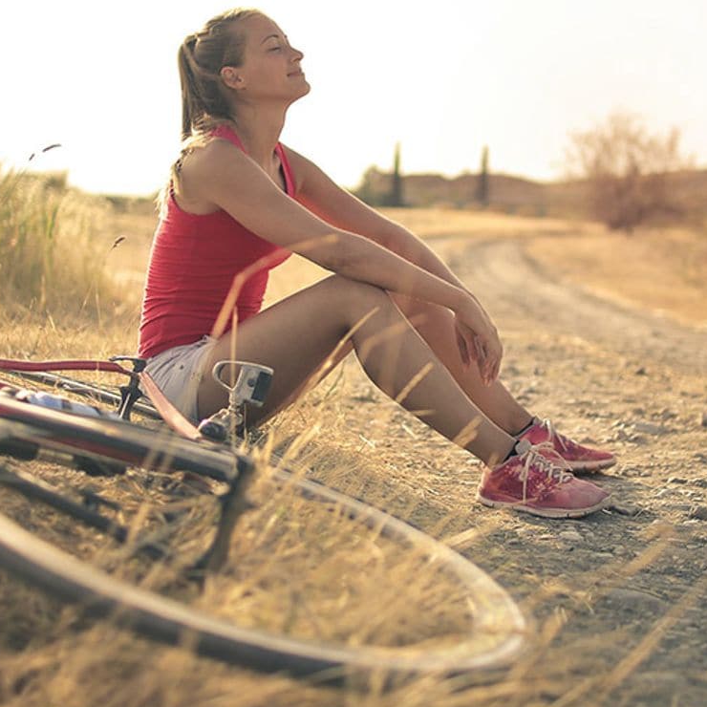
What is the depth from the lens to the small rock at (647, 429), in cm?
542.6
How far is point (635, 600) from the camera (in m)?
2.902
